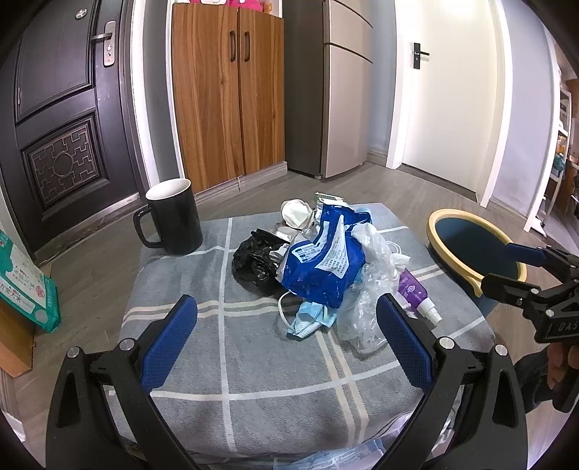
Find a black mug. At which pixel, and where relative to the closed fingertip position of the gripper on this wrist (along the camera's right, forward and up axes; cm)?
[174,217], offset (-17.8, 18.9, 6.6)

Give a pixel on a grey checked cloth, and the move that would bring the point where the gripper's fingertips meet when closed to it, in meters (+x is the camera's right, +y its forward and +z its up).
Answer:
(253, 358), offset (-0.036, 0.087, -0.099)

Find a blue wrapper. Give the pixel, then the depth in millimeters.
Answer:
(322, 260), 246 millimeters

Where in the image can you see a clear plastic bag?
(366, 300)

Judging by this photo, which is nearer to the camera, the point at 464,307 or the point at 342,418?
the point at 342,418

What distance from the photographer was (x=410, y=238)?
0.384 m

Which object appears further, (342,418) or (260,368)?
(260,368)

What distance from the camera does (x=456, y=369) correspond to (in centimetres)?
4.7

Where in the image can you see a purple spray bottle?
(416, 289)

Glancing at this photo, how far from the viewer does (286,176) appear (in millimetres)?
1232

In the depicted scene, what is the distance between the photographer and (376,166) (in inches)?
56.99

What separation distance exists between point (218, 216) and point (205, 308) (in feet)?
2.244

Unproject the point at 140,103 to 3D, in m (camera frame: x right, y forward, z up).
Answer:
(-0.697, 0.742, 0.637)

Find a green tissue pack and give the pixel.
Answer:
(25,286)

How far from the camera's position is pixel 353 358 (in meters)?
0.213

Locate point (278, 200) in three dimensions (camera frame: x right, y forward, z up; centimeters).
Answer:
(-3.9, 100.1, 16.5)

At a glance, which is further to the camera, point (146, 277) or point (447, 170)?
point (447, 170)

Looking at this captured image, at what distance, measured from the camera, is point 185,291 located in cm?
29.4

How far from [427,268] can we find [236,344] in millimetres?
314

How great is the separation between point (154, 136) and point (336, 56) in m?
0.949

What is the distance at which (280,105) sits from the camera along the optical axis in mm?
995

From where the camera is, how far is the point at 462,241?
0.433 m

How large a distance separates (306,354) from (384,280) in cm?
11.8
